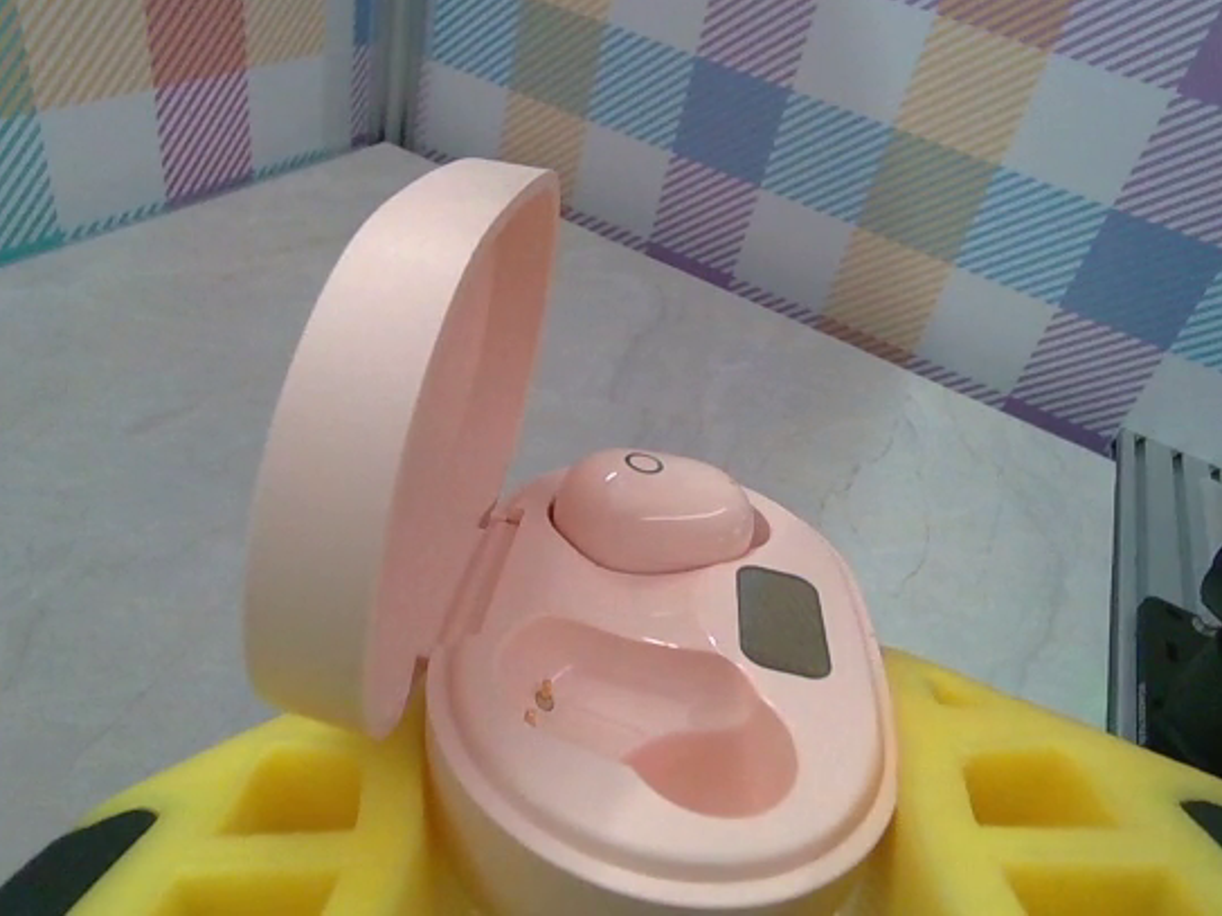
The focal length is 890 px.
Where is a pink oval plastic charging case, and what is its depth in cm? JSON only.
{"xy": [660, 719], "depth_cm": 7.1}
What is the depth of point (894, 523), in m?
0.56
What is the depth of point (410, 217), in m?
0.07
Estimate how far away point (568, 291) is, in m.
0.70
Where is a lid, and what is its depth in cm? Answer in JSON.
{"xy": [406, 388], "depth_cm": 6.1}
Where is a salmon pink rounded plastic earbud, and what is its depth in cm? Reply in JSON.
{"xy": [640, 512], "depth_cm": 8.8}
